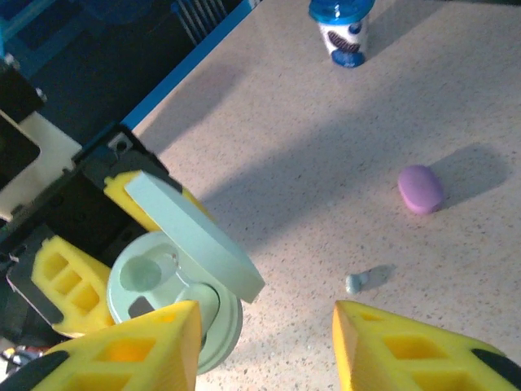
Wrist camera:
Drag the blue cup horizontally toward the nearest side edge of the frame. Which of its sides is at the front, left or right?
right
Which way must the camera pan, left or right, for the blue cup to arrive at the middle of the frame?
right
